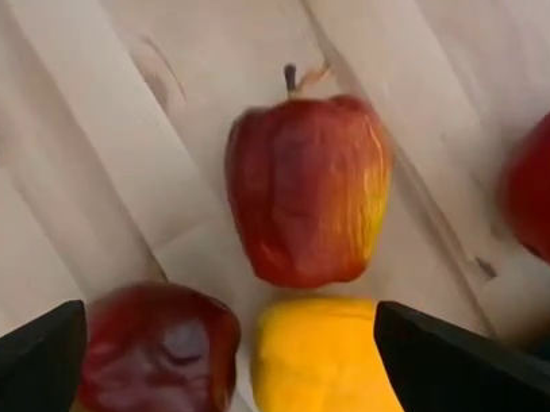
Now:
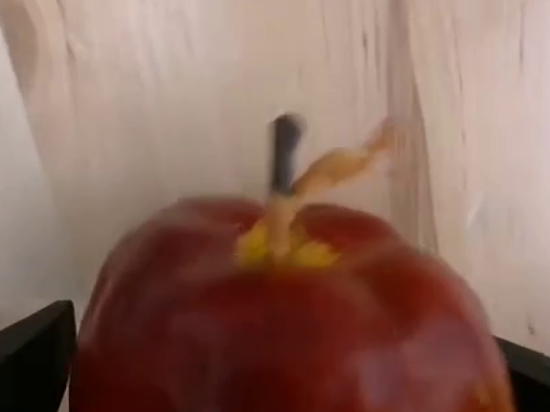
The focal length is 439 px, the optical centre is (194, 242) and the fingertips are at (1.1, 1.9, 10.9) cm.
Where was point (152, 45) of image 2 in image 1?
[215, 73]
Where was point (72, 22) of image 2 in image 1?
[177, 74]
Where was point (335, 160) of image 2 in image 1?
[312, 73]
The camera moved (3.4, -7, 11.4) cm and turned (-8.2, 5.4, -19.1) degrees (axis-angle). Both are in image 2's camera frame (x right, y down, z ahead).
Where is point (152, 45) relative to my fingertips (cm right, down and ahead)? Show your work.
In image 1: (215, 73)
Lens distortion: small
Without the rotation = (215, 73) rotated by (8.2, -5.4, 19.1) degrees = (243, 9)
Disparity in x = 243 - 152 = 91 px
Pixels from centre = 243 - 194 = 49 px
Depth = (focal length * move right - pixels from centre * move ahead) / disparity = (439 * 3.4 - 49 * 11.4) / 91 = (1492.6 - 558.6) / 91 = 934 / 91 = 10.3 cm
Right of the camera = (x - centre x) * depth / focal length = (152 - 194) * 10.3 / 439 = -1.0 cm
Down from the camera = (y - centre y) * depth / focal length = (45 - 242) * 10.3 / 439 = -4.6 cm
Offset = (right, down, depth) - fingertips = (-1.0, -4.6, 10.3) - (1.1, 1.9, 10.9) = (-2.1, -6.5, -0.6) cm
Between the fingers? no
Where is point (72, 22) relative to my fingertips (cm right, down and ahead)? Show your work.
In image 1: (177, 74)
Lens distortion: small
Without the rotation = (177, 74) rotated by (8.2, -5.4, 19.1) degrees = (204, -5)
Disparity in x = 204 - 72 = 132 px
Pixels from centre = 204 - 194 = 10 px
Depth = (focal length * move right - pixels from centre * move ahead) / disparity = (439 * 3.4 - 10 * 11.4) / 132 = (1492.6 - 114) / 132 = 1378.6 / 132 = 10.4 cm
Right of the camera = (x - centre x) * depth / focal length = (72 - 194) * 10.4 / 439 = -2.9 cm
Down from the camera = (y - centre y) * depth / focal length = (22 - 242) * 10.4 / 439 = -5.2 cm
Offset = (right, down, depth) - fingertips = (-2.9, -5.2, 10.4) - (1.1, 1.9, 10.9) = (-4.0, -7.1, -0.5) cm
Between the fingers? no
